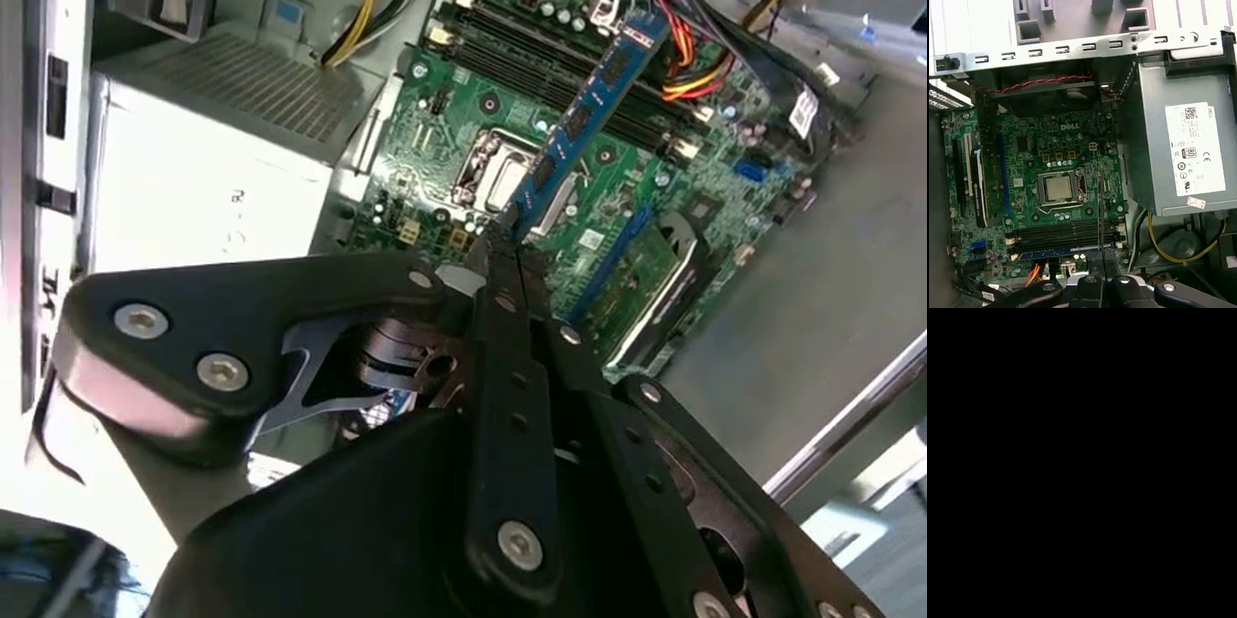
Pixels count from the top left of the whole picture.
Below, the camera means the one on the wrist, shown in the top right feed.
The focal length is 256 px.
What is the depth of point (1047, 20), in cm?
37.2
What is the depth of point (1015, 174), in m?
0.36
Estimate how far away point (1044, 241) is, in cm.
34.9
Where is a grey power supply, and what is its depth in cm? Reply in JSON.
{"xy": [1184, 147], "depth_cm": 21.8}
